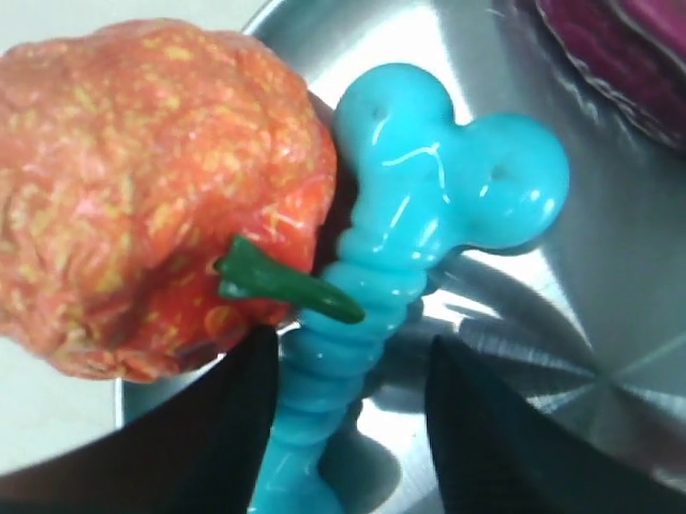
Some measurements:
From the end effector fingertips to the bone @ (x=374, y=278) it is three centimetres.
